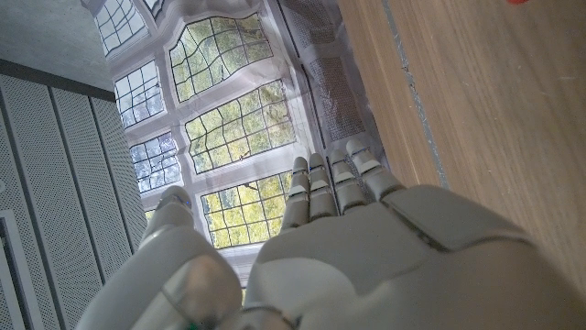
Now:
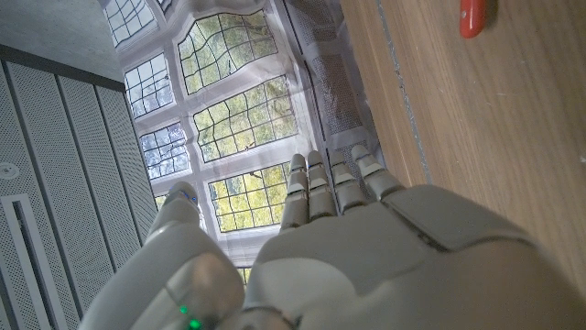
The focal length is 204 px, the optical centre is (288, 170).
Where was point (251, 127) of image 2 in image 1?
[245, 136]
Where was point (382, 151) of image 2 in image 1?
[387, 159]
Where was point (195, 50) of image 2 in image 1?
[187, 56]
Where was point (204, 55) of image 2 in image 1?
[196, 61]
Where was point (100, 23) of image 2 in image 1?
[94, 34]
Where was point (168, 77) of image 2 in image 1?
[158, 85]
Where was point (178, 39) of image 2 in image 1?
[169, 46]
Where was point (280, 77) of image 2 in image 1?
[276, 82]
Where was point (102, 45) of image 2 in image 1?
[97, 56]
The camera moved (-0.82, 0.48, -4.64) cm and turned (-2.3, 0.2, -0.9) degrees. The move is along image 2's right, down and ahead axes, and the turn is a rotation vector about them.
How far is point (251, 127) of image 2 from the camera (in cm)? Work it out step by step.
In image 1: (245, 136)
Lens distortion: small
Without the rotation = (245, 136) rotated by (2.3, -0.2, 0.9) degrees = (245, 127)
Parallax in x = 245 - 251 = -6 px, too small to triangulate
Estimated depth ≈ 62.1 cm
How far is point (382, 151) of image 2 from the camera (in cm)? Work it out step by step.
In image 1: (387, 159)
Lens distortion: small
Without the rotation = (387, 159) rotated by (2.3, -0.2, 0.9) degrees = (387, 152)
Parallax in x = 387 - 382 = 5 px, too small to triangulate
Estimated depth ≈ 59.5 cm
